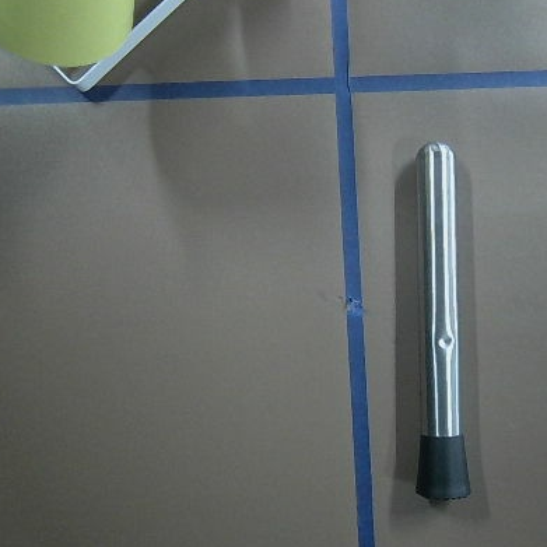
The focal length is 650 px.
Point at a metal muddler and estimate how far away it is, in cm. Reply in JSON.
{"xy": [444, 480], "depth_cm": 37.2}
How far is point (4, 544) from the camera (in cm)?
38.0
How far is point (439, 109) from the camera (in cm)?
39.8
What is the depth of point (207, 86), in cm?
39.0
